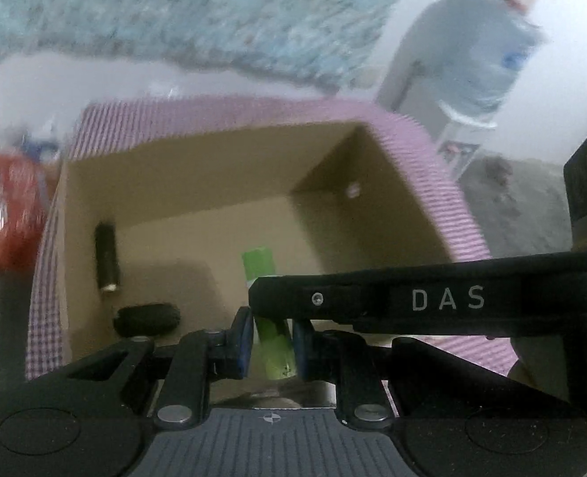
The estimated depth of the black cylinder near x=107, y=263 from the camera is 28.0 centimeters.
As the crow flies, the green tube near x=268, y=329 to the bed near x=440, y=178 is 43.9 centimeters.
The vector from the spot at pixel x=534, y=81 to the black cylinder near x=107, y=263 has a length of 164.4 centimeters.
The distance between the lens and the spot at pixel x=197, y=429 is 5.6 centimeters.
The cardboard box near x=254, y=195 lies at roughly 36.7 centimeters from the camera.
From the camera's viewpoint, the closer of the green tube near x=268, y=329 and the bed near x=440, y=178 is the green tube.
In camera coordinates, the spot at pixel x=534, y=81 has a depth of 107.0 centimeters.
